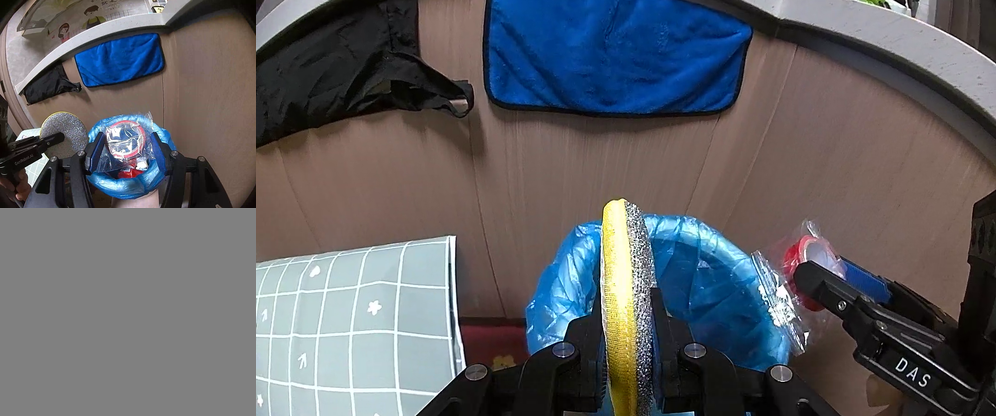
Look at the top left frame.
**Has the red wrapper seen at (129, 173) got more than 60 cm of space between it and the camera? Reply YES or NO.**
NO

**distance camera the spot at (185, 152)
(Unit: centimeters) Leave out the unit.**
26.9

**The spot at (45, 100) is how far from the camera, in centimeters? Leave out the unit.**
52.3

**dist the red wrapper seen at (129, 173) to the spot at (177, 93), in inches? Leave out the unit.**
13.9

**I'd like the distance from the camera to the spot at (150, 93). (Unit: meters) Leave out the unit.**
0.403

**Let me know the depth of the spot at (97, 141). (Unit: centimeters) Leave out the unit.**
9.6

